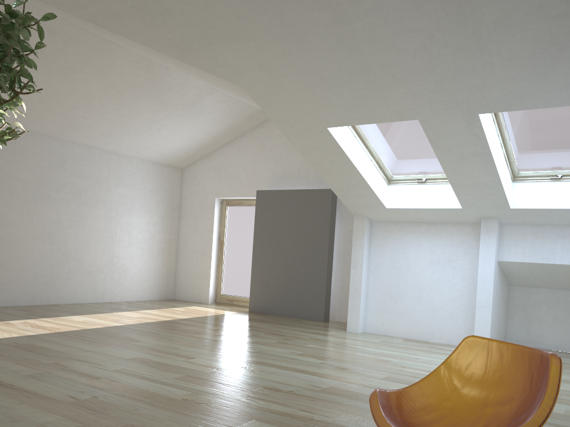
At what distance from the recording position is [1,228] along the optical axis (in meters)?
8.17

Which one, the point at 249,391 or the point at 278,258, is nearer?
the point at 249,391

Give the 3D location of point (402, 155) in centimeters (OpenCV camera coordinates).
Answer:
(148, -73, 652)

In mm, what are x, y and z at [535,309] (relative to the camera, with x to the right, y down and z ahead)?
(3511, 1342, 6943)

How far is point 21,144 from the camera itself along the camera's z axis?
333 inches

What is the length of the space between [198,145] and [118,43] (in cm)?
359

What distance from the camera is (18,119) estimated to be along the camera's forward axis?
8205mm

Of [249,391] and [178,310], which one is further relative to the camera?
[178,310]

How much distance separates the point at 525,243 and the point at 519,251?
128mm

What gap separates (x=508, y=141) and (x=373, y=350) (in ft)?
9.22

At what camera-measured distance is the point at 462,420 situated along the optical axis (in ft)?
7.12

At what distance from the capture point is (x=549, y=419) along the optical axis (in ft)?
11.3

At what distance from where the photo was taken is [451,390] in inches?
90.3

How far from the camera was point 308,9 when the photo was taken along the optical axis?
169 inches

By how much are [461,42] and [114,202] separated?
24.2 ft

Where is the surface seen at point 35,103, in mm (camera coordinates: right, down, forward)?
(-3620, -1587, 7921)

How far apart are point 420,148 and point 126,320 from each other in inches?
183

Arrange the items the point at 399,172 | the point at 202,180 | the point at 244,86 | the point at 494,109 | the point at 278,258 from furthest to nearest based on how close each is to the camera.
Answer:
1. the point at 202,180
2. the point at 278,258
3. the point at 399,172
4. the point at 244,86
5. the point at 494,109

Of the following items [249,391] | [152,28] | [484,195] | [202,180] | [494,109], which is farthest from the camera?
[202,180]

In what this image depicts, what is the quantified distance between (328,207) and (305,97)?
3543 mm

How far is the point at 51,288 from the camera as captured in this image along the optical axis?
8.79m

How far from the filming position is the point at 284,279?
906cm

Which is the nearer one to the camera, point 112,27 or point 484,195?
point 112,27
